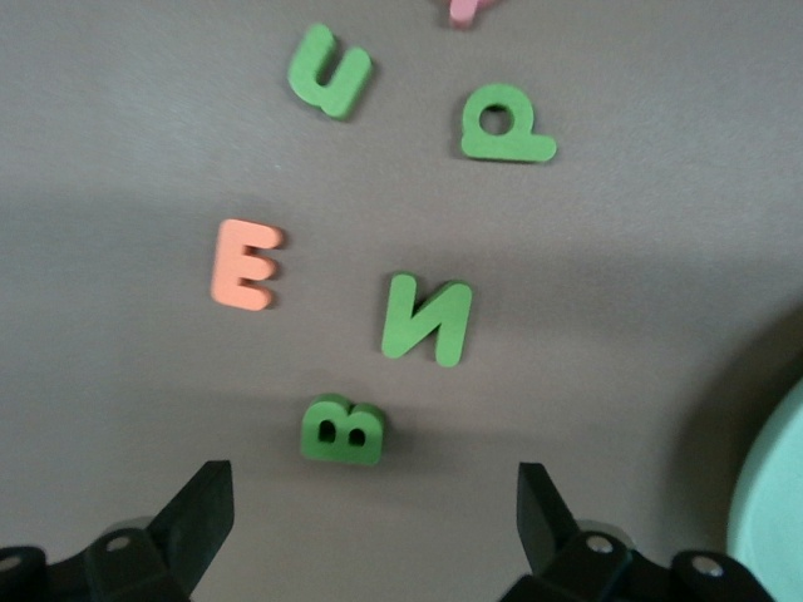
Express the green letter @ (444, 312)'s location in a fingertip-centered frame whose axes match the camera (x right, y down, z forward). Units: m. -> [0.025, -0.060, 0.013]
